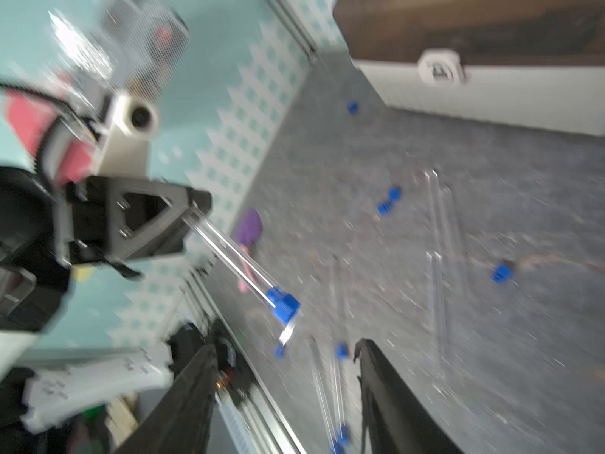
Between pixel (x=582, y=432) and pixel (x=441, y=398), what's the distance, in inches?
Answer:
The distance is about 4.8 inches.
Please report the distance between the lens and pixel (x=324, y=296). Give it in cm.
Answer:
Its depth is about 48.5 centimeters.
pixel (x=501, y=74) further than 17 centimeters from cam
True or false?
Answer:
true
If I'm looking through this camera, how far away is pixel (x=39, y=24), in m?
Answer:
I'd estimate 0.412 meters.
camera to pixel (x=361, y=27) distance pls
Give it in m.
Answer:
I'd say 0.350 meters.
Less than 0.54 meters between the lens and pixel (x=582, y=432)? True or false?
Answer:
true
